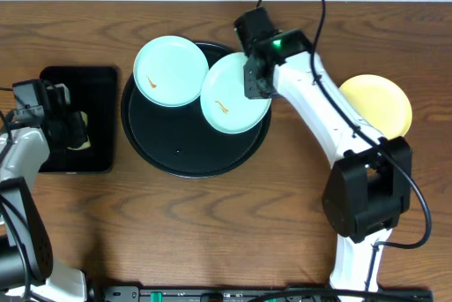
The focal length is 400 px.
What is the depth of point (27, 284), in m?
0.47
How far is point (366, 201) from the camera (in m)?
0.49
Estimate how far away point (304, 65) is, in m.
0.57
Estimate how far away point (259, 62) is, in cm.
60.7
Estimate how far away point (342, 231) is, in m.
0.53
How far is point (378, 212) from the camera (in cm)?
50.9
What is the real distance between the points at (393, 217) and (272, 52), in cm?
27.9
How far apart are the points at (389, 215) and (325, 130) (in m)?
0.14
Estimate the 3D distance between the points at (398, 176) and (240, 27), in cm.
35.5
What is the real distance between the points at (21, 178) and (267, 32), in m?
0.44
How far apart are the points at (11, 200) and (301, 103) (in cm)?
39.6
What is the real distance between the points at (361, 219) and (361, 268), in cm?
12.9
